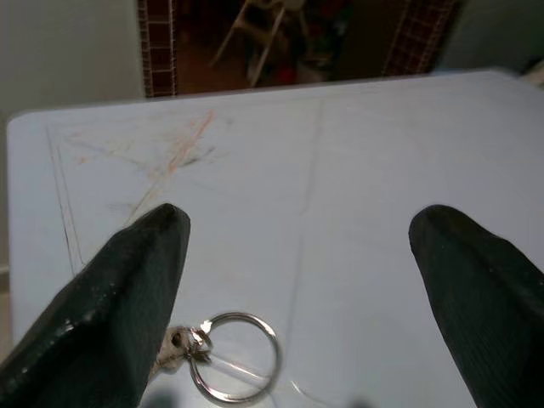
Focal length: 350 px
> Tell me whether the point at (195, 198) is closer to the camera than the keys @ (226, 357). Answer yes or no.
No
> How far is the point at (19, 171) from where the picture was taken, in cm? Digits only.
24.1
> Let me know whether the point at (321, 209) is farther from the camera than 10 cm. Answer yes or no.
Yes
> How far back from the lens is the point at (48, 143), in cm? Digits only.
27.1
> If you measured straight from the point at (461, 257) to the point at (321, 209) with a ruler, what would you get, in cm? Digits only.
18.1
